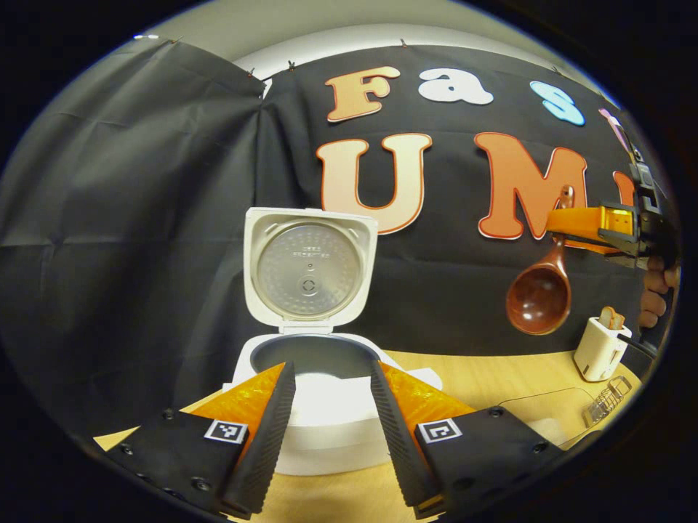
What's the range from the camera to the surface at (241, 322)?
[A] 0.662 meters [B] 0.300 meters [C] 0.202 meters [D] 0.446 meters

A

Estimate the distance between the camera and the surface at (363, 214).
[A] 1.127 meters [B] 0.591 meters [C] 0.163 meters [D] 0.310 meters

B

I wonder if the surface at (408, 428) is further away from the camera than the surface at (246, 122).
[A] Yes [B] No

B

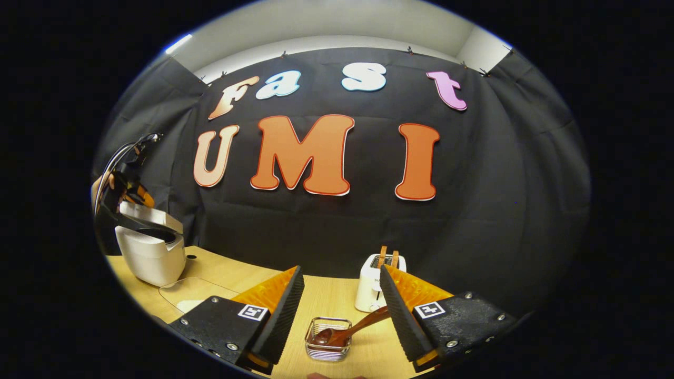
What's the range from the camera to the surface at (300, 223)?
[A] 0.557 meters [B] 0.350 meters [C] 0.219 meters

A

Estimate the distance between the camera and the surface at (466, 259).
[A] 0.877 meters [B] 0.469 meters [C] 1.638 meters

B

